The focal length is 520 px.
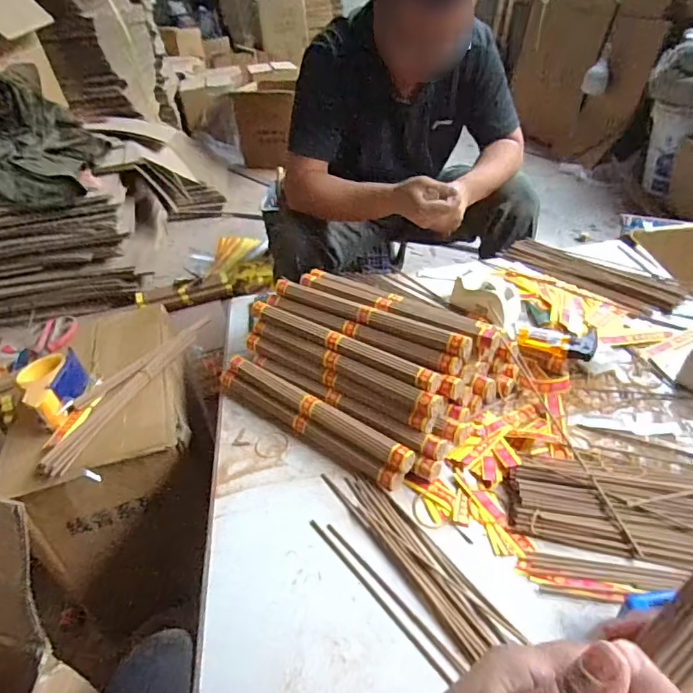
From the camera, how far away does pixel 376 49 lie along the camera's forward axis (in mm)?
1034

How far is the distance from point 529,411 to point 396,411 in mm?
186

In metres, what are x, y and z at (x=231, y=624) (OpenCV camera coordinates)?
(-0.111, 0.268, 0.497)

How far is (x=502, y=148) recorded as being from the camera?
111.2 centimetres

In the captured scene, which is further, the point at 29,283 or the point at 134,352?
the point at 29,283

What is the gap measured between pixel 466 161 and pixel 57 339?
3.161 ft

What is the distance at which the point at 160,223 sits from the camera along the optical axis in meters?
2.170

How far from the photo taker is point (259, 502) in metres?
0.606

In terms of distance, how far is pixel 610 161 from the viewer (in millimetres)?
2286

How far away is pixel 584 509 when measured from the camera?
0.545 metres

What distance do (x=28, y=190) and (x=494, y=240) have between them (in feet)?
4.489

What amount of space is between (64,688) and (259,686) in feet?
0.658

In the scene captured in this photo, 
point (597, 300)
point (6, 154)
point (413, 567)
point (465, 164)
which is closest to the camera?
point (413, 567)

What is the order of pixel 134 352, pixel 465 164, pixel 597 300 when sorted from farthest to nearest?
pixel 465 164 > pixel 134 352 > pixel 597 300

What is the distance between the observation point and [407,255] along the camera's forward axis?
6.136ft

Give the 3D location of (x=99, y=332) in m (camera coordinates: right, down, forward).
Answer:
(-0.476, -0.027, 0.994)

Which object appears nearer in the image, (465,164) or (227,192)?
(465,164)

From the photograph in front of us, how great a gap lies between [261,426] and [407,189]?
528 mm

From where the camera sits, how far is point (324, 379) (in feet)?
2.254

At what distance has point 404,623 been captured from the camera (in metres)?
0.480

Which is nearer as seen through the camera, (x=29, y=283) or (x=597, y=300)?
(x=597, y=300)

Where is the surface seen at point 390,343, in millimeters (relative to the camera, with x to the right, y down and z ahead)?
(57, -4, 669)

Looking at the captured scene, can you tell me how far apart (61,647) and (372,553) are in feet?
2.011
